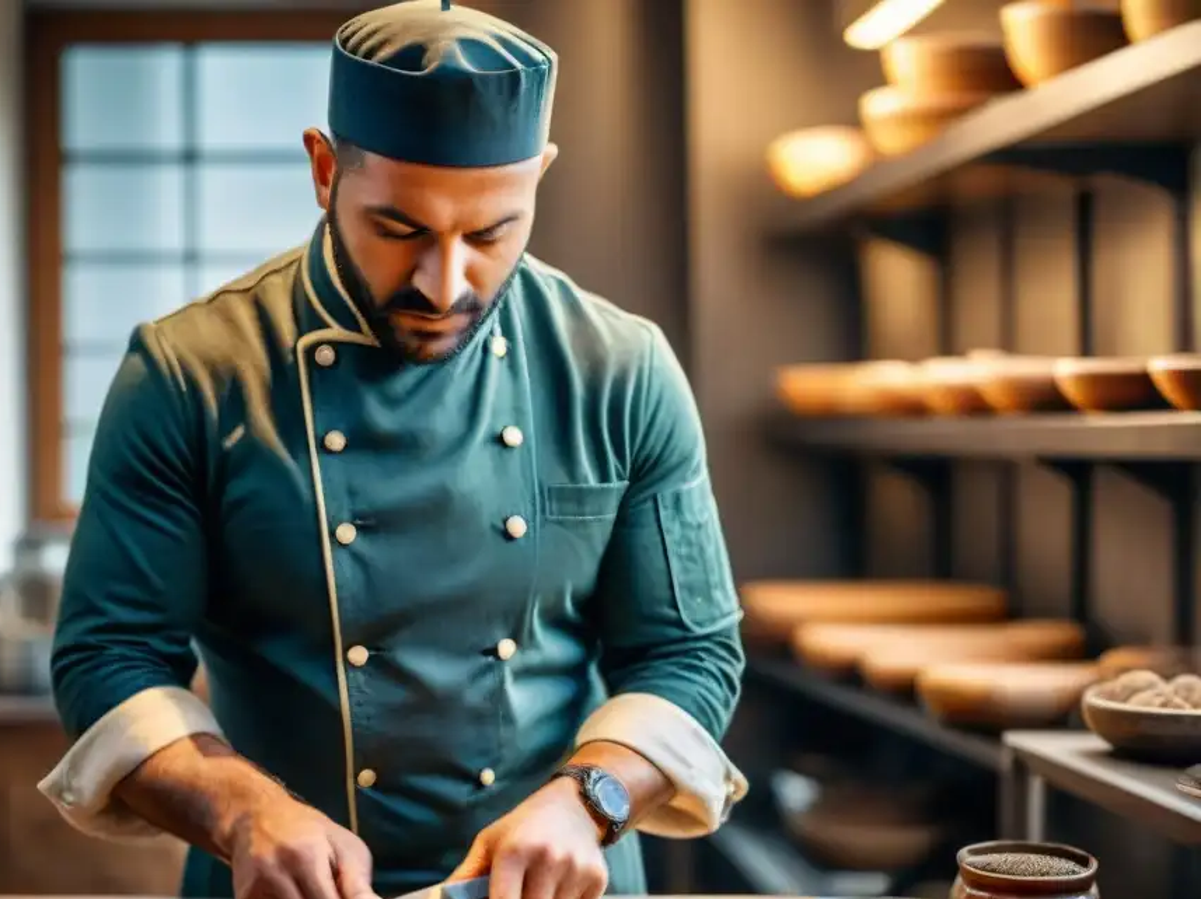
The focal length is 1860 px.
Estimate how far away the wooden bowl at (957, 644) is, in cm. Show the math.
Edges: (858, 670), (1081, 627)
True size ≈ 36.9 cm
Size in pixels = sqrt((1081 - 858)^2 + (670 - 627)^2) = 227 px
Distance = focal length * true size / size in pixels = 1860 * 36.9 / 227 = 302.4 cm
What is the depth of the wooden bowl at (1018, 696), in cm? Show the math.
Edges: (916, 678), (1098, 678)
True size ≈ 26.3 cm
Size in pixels = 1098 - 916 = 182 px
Distance = focal length * true size / size in pixels = 1860 * 26.3 / 182 = 268.8 cm
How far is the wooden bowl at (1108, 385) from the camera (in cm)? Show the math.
Edges: (1056, 385), (1154, 385)
True size ≈ 12.8 cm
Size in pixels = 1154 - 1056 = 98 px
Distance = focal length * true size / size in pixels = 1860 * 12.8 / 98 = 242.9 cm
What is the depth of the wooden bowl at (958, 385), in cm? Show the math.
Edges: (922, 397), (983, 397)
True size ≈ 9.7 cm
Size in pixels = 983 - 922 = 61 px
Distance = focal length * true size / size in pixels = 1860 * 9.7 / 61 = 295.8 cm
